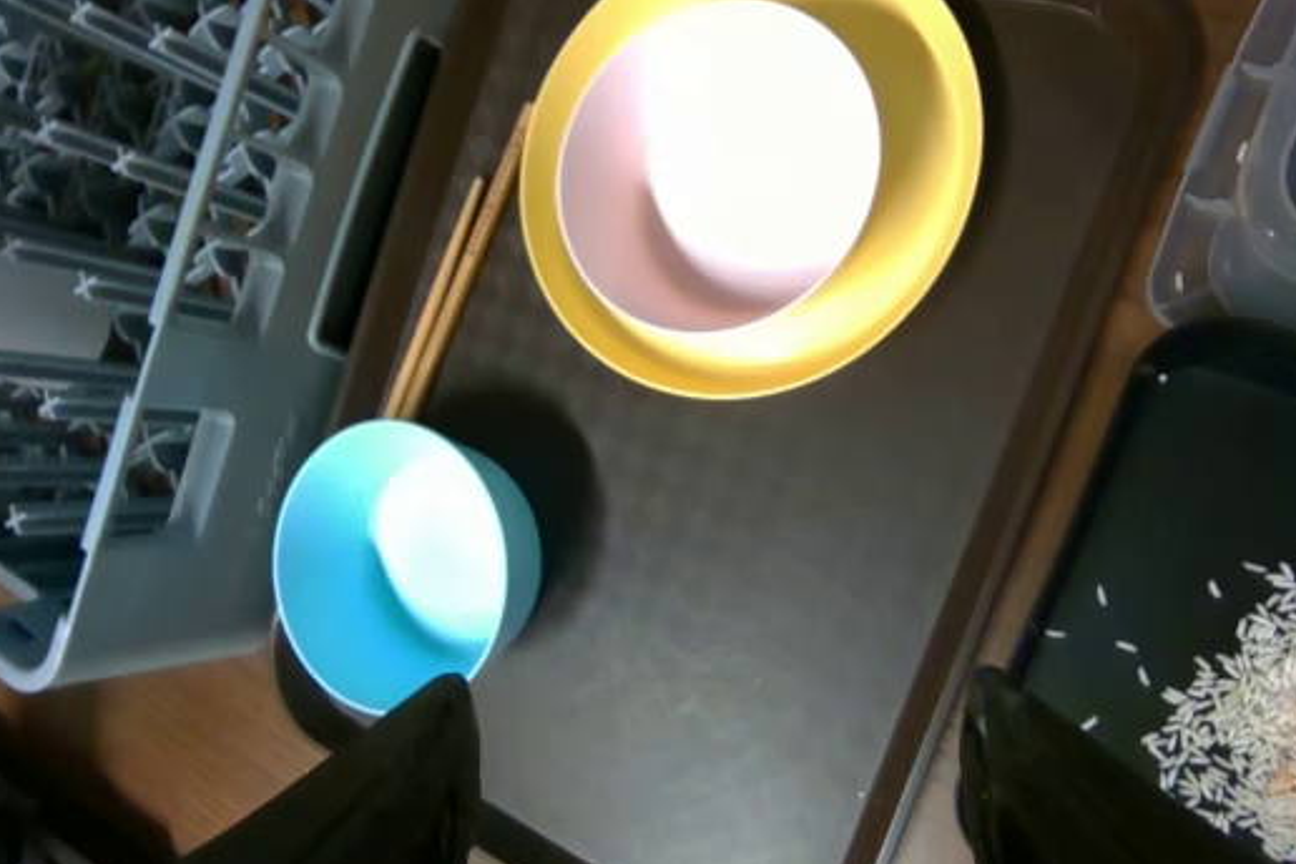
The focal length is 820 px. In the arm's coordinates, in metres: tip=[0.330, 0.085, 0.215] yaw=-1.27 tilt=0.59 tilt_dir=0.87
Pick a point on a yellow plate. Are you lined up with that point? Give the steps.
Yellow plate: pixel (870, 297)
Where the gripper would land: (907, 572)
Offset right in the picture ≈ -0.012 m
Offset up in the picture ≈ 0.103 m
Picture right, in the arm's axes = (cos(yaw), sin(yaw)) = (cos(-1.27), sin(-1.27)) = (0.296, -0.955)
Picture up, in the arm's axes = (-sin(yaw), cos(yaw)) = (0.955, 0.296)
Move = offset right × picture right + offset up × picture up = -0.012 × (0.296, -0.955) + 0.103 × (0.955, 0.296) = (0.095, 0.042) m
Goal = tip + move = (0.330, 0.085) + (0.095, 0.042) = (0.425, 0.127) m
Distance to move = √(0.095² + 0.042²) = 0.104 m
Lined up (within 0.02 m)? 0.104 ≥ 0.02, so no
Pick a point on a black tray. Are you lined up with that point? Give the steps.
Black tray: pixel (1289, 443)
Where the gripper would land: (907, 572)
Offset right in the picture ≈ 0.122 m
Offset up in the picture ≈ 0.047 m
Picture right, in the arm's axes = (cos(yaw), sin(yaw)) = (cos(-1.27), sin(-1.27)) = (0.296, -0.955)
Picture up, in the arm's axes = (-sin(yaw), cos(yaw)) = (0.955, 0.296)
Move = offset right × picture right + offset up × picture up = 0.122 × (0.296, -0.955) + 0.047 × (0.955, 0.296) = (0.081, -0.103) m
Goal = tip + move = (0.330, 0.085) + (0.081, -0.103) = (0.411, -0.018) m
Distance to move = √(0.081² + (-0.103)²) = 0.131 m
Lined up (within 0.02 m)? 0.131 ≥ 0.02, so no
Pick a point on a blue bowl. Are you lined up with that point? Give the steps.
Blue bowl: pixel (405, 561)
Where the gripper would land: (907, 572)
Offset right in the picture ≈ -0.230 m
Offset up in the picture ≈ -0.004 m
Picture right, in the arm's axes = (cos(yaw), sin(yaw)) = (cos(-1.27), sin(-1.27)) = (0.296, -0.955)
Picture up, in the arm's axes = (-sin(yaw), cos(yaw)) = (0.955, 0.296)
Move = offset right × picture right + offset up × picture up = -0.230 × (0.296, -0.955) + (-0.004) × (0.955, 0.296) = (-0.072, 0.218) m
Goal = tip + move = (0.330, 0.085) + (-0.072, 0.218) = (0.258, 0.303) m
Distance to move = √((-0.072)² + 0.218²) = 0.230 m
Lined up (within 0.02 m)? 0.230 ≥ 0.02, so no
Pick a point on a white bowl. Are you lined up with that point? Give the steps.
White bowl: pixel (724, 149)
Where the gripper would land: (907, 572)
Offset right in the picture ≈ -0.069 m
Offset up in the picture ≈ 0.167 m
Picture right, in the arm's axes = (cos(yaw), sin(yaw)) = (cos(-1.27), sin(-1.27)) = (0.296, -0.955)
Picture up, in the arm's axes = (-sin(yaw), cos(yaw)) = (0.955, 0.296)
Move = offset right × picture right + offset up × picture up = -0.069 × (0.296, -0.955) + 0.167 × (0.955, 0.296) = (0.139, 0.115) m
Goal = tip + move = (0.330, 0.085) + (0.139, 0.115) = (0.469, 0.200) m
Distance to move = √(0.139² + 0.115²) = 0.180 m
Lined up (within 0.02 m)? 0.180 ≥ 0.02, so no
